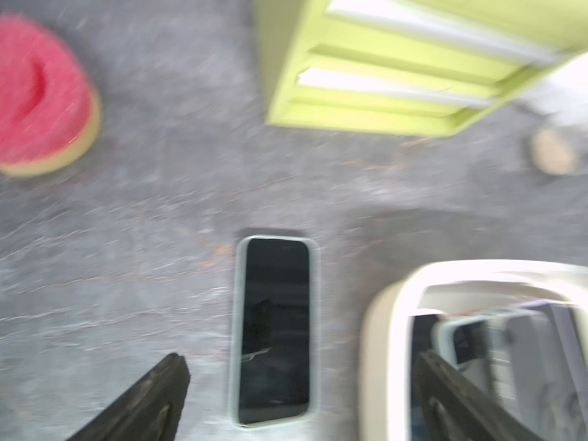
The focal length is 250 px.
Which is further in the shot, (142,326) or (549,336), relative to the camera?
(549,336)

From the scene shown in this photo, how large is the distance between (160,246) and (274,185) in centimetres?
11.9

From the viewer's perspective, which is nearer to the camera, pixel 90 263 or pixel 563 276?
pixel 90 263

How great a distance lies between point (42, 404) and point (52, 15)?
30.2cm

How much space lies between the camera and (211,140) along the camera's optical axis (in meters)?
0.250

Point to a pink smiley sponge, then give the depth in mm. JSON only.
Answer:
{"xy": [15, 91], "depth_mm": 176}

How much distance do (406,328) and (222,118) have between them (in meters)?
0.249

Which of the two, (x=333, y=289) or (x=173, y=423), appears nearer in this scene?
(x=173, y=423)

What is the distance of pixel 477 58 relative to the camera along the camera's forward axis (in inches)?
9.20

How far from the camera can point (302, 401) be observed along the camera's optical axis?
0.713 ft

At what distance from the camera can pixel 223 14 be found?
286 millimetres

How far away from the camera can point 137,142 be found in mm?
229

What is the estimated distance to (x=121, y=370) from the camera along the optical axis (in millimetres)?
191

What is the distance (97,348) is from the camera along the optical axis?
0.620ft

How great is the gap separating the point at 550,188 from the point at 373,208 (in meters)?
0.379

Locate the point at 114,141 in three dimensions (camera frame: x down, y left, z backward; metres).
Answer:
(-0.066, 0.159, -0.223)

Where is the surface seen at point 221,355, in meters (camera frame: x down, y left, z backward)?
(0.109, 0.063, -0.213)

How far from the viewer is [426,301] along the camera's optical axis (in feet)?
0.933
